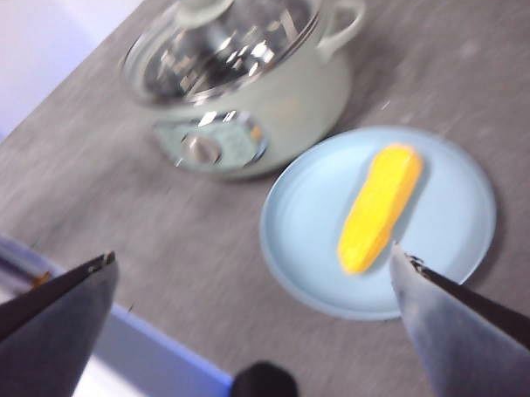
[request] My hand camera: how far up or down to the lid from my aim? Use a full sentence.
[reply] According to the wrist camera, the lid sits relative to the claw's center line at 76 millimetres up.
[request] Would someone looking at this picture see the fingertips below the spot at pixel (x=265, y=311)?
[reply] No.
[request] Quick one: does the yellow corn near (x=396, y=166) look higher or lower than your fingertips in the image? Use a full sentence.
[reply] The yellow corn near (x=396, y=166) is higher in the image.
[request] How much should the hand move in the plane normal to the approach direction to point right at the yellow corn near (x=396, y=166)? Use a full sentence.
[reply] To line the gripper up with the yellow corn near (x=396, y=166) in its own frame, it should move 126 millimetres right and 39 millimetres down.
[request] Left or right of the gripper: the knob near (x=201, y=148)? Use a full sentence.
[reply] Compared with the jaws, the knob near (x=201, y=148) is off to the left.
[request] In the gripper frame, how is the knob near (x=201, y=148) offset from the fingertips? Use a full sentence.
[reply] The TCP reaches the knob near (x=201, y=148) after a tool-frame translation of 56 millimetres left, 35 millimetres down and 267 millimetres forward.
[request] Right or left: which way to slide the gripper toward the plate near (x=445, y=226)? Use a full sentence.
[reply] Aligning the TCP with the plate requires a shift to the right.
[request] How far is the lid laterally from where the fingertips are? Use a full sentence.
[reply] Laterally, the lid lies away from the gripper tips by 39 millimetres left.
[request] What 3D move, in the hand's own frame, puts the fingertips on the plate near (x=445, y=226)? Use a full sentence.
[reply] The hand-frame displacement from the fingertips to the plate near (x=445, y=226) is 162 millimetres right, 83 millimetres down and 189 millimetres forward.
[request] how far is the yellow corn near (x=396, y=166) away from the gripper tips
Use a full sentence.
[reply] Right now, the yellow corn is 257 millimetres from the gripper tips.
